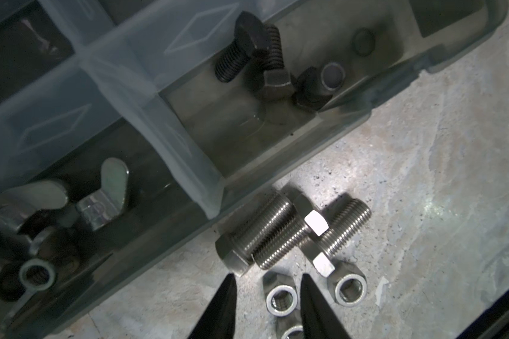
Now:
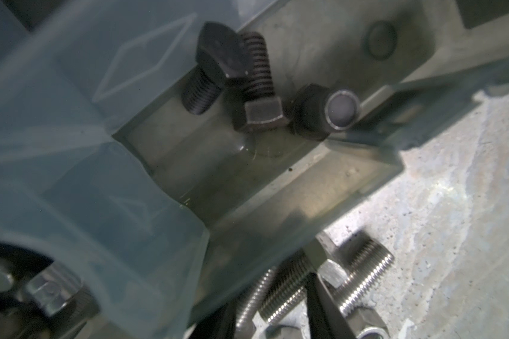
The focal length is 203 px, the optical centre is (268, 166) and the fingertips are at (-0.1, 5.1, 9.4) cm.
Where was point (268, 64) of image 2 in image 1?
[280, 48]
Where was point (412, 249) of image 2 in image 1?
[387, 213]
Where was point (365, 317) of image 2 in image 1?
[347, 267]
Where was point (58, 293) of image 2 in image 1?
[101, 214]
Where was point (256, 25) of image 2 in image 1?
[273, 21]
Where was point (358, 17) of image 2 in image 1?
[347, 24]
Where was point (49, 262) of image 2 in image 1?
[94, 190]
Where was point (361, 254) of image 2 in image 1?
[345, 209]
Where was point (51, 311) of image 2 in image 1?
[95, 227]
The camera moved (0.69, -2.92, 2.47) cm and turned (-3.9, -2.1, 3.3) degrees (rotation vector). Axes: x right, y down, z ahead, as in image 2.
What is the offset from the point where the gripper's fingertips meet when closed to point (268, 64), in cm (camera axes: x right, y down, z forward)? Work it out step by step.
Same point in image 1: (280, 48)
Lens distortion: small, but non-square pixels can throw off triangulation
Estimated depth ≈ 7.8 cm
Right of the camera ≈ 0.0 cm
Down from the camera ≈ -3.7 cm
Offset = (right, down, depth) - fingertips = (0.0, -3.7, 7.8) - (-0.1, 5.1, 9.4) = (0.1, -8.8, -1.6) cm
If I closed now, would that point be between the fingertips? no
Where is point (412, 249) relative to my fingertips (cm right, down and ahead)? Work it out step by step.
Same point in image 1: (387, 213)
Lens distortion: small
Without the rotation = (387, 213) rotated by (3.9, 2.1, -3.3) degrees = (398, 192)
Parallax in y = 192 - 249 = -57 px
Pixels from centre = 192 - 166 = 26 px
Depth = (focal length * move down - pixels from centre * move ahead) / parallax = (203 * (-2.92) - 26 * 2.47) / (-57) = (-592.76 - 64.22) / (-57) = -656.98 / (-57) = 11.5 cm
Right of the camera ≈ 8.2 cm
Down from the camera ≈ 4.4 cm
Offset = (right, down, depth) - fingertips = (8.2, 4.4, 11.5) - (-0.1, 5.1, 9.4) = (8.3, -0.7, 2.1) cm
If I closed now, would that point be between the fingertips? no
